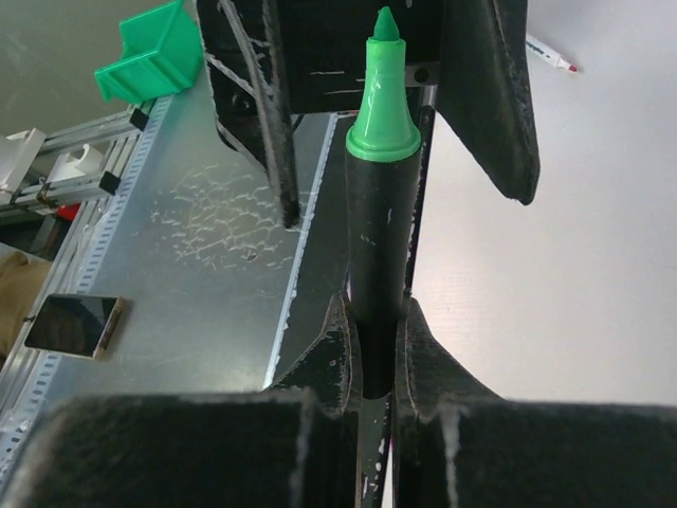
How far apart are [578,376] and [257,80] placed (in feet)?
0.951

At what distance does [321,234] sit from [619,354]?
0.953ft

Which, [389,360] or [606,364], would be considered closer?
[389,360]

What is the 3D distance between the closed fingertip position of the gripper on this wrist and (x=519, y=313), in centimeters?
23.0

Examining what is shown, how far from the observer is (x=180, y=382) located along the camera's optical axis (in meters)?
0.485

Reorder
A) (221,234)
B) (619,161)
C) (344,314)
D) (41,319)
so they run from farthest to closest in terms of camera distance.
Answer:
(41,319) → (221,234) → (619,161) → (344,314)

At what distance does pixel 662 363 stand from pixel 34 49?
2125mm

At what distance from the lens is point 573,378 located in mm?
300

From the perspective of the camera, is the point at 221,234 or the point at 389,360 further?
the point at 221,234

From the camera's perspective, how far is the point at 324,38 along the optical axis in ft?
0.533

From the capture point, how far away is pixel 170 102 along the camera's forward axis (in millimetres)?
773

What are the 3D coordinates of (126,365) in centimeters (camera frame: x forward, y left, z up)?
(53.8, 23.7, -12.6)

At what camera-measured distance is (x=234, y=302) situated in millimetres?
496

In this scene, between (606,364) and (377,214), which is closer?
(377,214)

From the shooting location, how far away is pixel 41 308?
66.0 cm

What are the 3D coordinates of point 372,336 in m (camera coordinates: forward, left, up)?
(0.107, -0.008, -0.019)

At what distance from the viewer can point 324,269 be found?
1.482ft

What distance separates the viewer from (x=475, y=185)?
40.9cm

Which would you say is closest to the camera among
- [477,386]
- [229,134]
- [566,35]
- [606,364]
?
[477,386]

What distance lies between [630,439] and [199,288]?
0.533 metres

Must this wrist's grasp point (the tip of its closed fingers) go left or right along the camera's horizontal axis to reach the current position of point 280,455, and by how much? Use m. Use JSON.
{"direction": "left", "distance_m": 0.018}

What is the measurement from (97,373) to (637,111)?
62.2 centimetres

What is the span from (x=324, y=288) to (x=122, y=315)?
11.37 inches

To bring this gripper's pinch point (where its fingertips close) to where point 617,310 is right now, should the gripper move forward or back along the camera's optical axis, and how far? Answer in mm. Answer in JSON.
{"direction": "forward", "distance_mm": 155}

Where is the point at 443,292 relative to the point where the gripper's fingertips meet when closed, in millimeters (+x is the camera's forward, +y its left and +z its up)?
(231, -76, -16)

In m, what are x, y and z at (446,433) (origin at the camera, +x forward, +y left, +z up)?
(0.033, -0.008, -0.013)

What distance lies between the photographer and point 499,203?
0.388 metres
